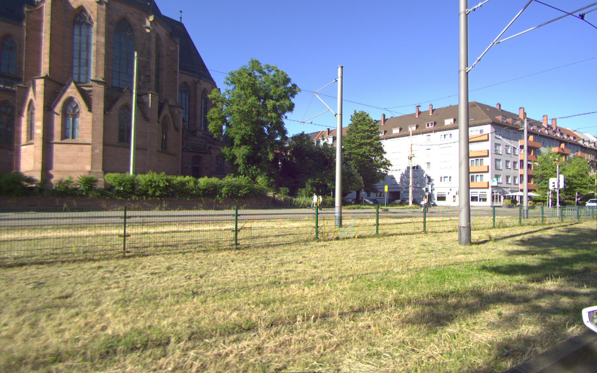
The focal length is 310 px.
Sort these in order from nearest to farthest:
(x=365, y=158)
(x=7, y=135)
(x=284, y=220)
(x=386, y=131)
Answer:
(x=284, y=220) < (x=7, y=135) < (x=365, y=158) < (x=386, y=131)

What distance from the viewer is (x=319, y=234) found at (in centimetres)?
1081

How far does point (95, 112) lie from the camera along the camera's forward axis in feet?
94.8

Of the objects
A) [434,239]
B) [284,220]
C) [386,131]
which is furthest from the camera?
[386,131]

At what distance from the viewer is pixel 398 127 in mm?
71829

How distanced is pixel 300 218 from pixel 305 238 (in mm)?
9161

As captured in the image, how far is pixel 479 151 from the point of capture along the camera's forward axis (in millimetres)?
57618

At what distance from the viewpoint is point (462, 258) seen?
723 cm

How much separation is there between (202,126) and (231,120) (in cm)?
2010

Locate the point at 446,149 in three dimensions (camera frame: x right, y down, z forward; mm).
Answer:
(29890, -7861, 62987)

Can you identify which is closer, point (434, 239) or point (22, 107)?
point (434, 239)

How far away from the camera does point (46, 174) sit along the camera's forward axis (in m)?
23.9

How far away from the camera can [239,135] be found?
35.1 meters

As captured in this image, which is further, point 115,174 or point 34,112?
point 34,112

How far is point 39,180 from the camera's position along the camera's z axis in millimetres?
23297

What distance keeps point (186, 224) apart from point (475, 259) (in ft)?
38.2

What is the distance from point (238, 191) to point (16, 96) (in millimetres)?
23880

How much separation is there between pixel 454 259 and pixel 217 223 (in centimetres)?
1144

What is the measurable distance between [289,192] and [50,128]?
27.0 meters

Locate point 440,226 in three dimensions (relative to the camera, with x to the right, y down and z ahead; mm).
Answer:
(6968, 1808, 15243)

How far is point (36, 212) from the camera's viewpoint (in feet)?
65.9

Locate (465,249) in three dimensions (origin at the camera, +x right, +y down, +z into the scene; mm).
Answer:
(4395, 1566, 8174)

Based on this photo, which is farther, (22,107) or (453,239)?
(22,107)
